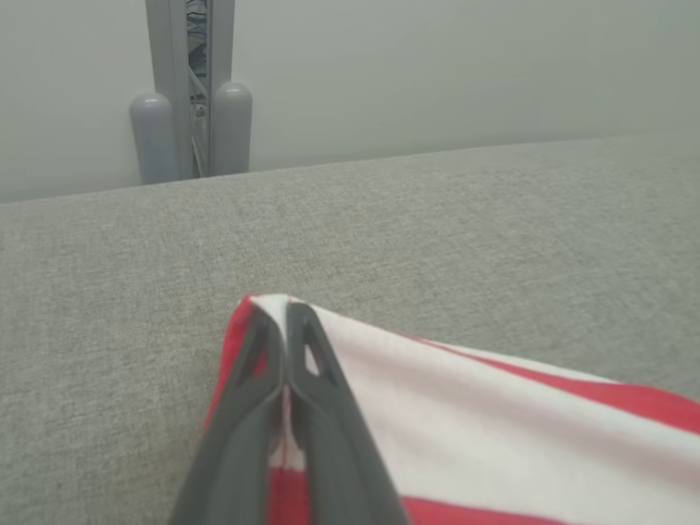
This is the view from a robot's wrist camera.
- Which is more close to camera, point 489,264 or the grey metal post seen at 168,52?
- Point 489,264 is closer to the camera.
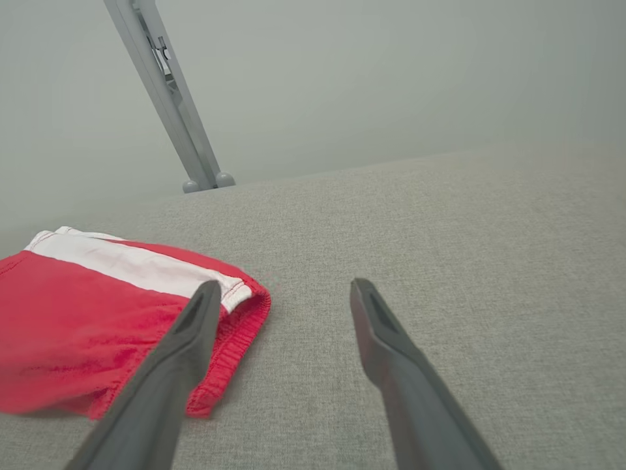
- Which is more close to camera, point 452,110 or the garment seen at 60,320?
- The garment seen at 60,320 is closer to the camera.
